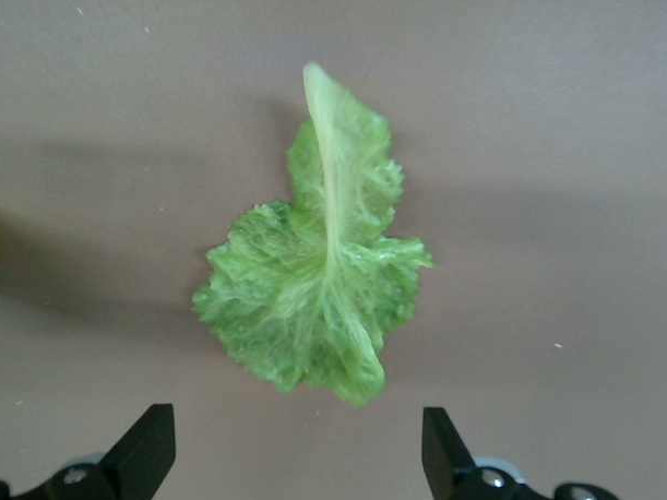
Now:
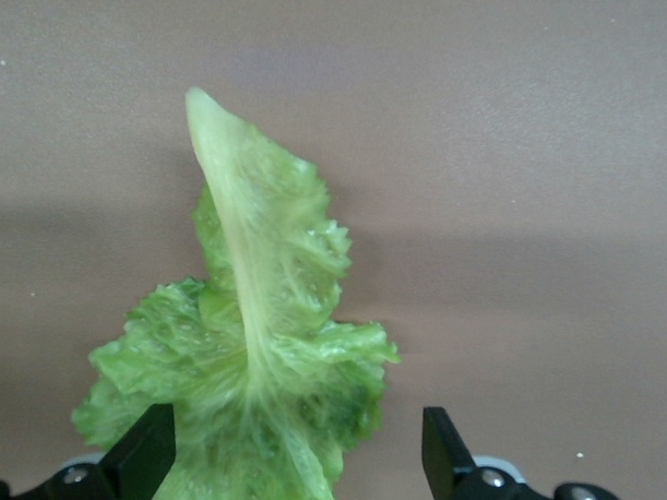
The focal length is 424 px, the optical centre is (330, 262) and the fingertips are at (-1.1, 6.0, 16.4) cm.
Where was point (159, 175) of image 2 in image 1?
[258, 120]
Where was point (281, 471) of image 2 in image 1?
[343, 340]
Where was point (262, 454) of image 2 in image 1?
[329, 329]
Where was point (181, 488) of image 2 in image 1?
[266, 354]
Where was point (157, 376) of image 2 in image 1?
[257, 270]
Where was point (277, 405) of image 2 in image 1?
[342, 294]
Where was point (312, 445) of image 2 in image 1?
[364, 326]
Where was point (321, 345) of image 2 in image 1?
[378, 251]
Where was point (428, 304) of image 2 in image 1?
[454, 226]
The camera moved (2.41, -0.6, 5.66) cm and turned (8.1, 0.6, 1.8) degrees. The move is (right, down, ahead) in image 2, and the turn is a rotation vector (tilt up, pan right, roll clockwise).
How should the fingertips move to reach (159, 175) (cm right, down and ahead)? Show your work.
In image 1: (258, 120)
Lens distortion: small
Without the rotation = (258, 120) rotated by (-8.1, -0.6, -1.8) degrees = (253, 186)
Parallax in x = 253 - 159 = 94 px
Pixels from centre = 253 - 330 = -77 px
Depth = (focal length * move right - pixels from centre * move ahead) / parallax = (424 * 2.41 - (-77) * 5.66) / 94 = (1021.84 - (-435.82)) / 94 = 1457.66 / 94 = 15.5 cm
Right of the camera = (x - centre x) * depth / focal length = (159 - 330) * 15.5 / 424 = -6.3 cm
Down from the camera = (y - centre y) * depth / focal length = (175 - 262) * 15.5 / 424 = -3.2 cm
Offset = (right, down, depth) - fingertips = (-6.3, -3.2, 15.5) - (-1.1, 6.0, 16.4) = (-5.2, -9.2, -0.9) cm
Is that point where the fingertips would close? no
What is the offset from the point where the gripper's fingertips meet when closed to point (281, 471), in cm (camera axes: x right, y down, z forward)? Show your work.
In image 1: (343, 340)
Lens distortion: small
Without the rotation = (343, 340) rotated by (-8.1, -0.6, -1.8) degrees = (342, 404)
Parallax in y = 404 - 471 = -67 px
Pixels from centre = 404 - 262 = 142 px
Depth = (focal length * move down - pixels from centre * move ahead) / parallax = (424 * (-0.6) - 142 * 5.66) / (-67) = (-254.4 - 803.72) / (-67) = -1058.12 / (-67) = 15.8 cm
Right of the camera = (x - centre x) * depth / focal length = (281 - 330) * 15.8 / 424 = -1.8 cm
Down from the camera = (y - centre y) * depth / focal length = (471 - 262) * 15.8 / 424 = 7.8 cm
Offset = (right, down, depth) - fingertips = (-1.8, 7.8, 15.8) - (-1.1, 6.0, 16.4) = (-0.7, 1.8, -0.6) cm
Is that point where the fingertips would close? maybe
